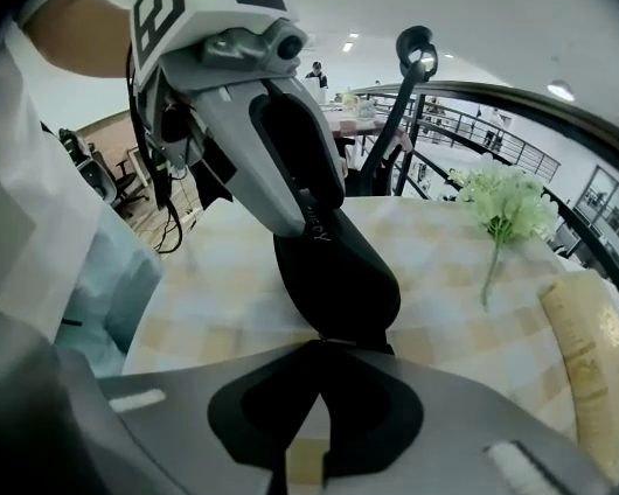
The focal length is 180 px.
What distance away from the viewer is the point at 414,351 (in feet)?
0.335

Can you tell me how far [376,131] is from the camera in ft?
2.581

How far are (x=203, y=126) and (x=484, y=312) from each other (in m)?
0.247

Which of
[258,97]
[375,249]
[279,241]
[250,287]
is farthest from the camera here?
[375,249]

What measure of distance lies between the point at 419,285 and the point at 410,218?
0.348 ft

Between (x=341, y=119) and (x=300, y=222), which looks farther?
(x=341, y=119)

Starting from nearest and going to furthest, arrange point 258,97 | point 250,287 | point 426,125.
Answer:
1. point 258,97
2. point 250,287
3. point 426,125

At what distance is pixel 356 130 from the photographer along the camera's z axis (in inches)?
31.26

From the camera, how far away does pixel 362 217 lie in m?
0.216

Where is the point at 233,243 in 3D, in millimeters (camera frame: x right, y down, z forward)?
(-88, -5, 197)

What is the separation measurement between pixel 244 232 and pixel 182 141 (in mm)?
121

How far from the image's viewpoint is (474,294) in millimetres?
125

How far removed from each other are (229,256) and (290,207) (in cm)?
12.0

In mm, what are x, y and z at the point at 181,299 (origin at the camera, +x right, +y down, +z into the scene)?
(-123, 48, 147)

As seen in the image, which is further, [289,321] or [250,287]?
[250,287]

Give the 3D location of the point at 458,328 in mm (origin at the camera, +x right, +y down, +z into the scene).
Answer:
(120, 66, 107)

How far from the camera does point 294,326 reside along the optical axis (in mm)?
126

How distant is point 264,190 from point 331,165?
63 millimetres

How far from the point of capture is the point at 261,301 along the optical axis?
0.143 metres

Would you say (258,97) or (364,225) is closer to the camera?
(258,97)

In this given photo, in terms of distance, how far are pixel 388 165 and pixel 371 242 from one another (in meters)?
0.688

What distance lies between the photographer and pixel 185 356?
0.360 ft

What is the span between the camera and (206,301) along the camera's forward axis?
14.5 cm
